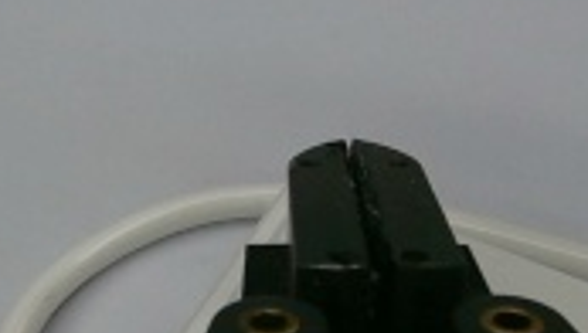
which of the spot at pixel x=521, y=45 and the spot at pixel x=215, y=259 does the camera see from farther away the spot at pixel x=521, y=45
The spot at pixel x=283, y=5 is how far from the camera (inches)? ~8 inches
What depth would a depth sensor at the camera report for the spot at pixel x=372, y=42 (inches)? ~8 inches
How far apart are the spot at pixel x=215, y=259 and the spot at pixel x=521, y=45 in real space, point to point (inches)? ~4 inches
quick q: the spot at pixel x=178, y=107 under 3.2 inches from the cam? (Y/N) N
